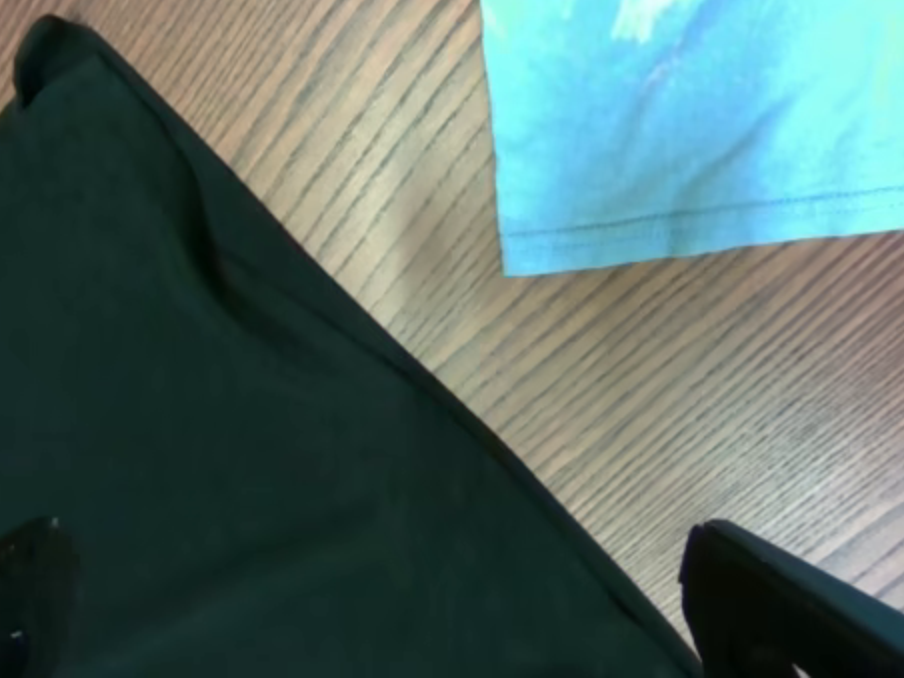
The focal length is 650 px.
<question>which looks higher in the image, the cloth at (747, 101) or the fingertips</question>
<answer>the cloth at (747, 101)</answer>
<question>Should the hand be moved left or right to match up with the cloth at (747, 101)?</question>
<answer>right</answer>
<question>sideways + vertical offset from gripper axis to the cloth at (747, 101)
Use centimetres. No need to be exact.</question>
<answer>13 centimetres to the right, 5 centimetres up</answer>
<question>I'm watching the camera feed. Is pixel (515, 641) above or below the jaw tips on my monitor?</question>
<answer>below</answer>
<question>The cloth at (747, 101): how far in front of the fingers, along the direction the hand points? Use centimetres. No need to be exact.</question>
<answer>16 centimetres</answer>
